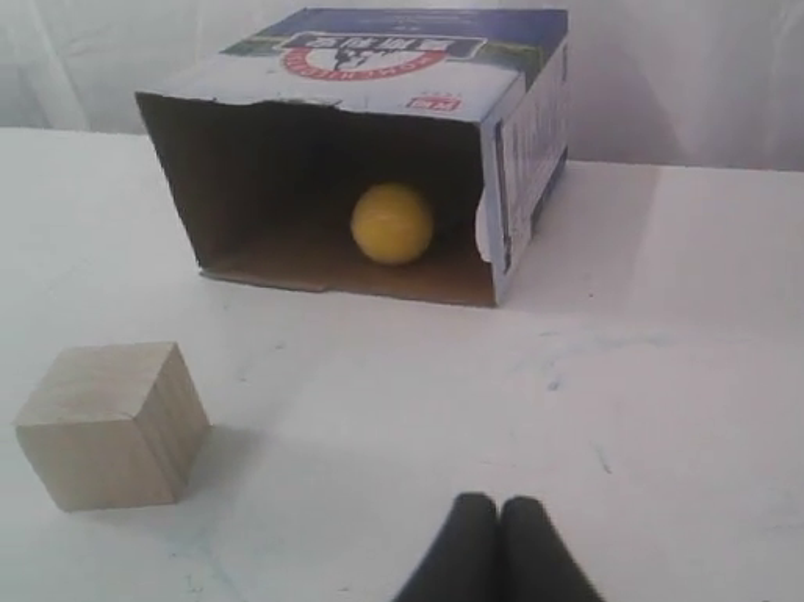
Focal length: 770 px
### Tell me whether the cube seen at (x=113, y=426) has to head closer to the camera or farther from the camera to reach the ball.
farther

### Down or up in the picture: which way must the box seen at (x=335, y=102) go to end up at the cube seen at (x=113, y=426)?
down

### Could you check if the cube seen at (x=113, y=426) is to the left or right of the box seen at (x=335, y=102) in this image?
left

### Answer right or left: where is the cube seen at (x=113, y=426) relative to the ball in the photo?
left

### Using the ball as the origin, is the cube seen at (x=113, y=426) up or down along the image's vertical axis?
down

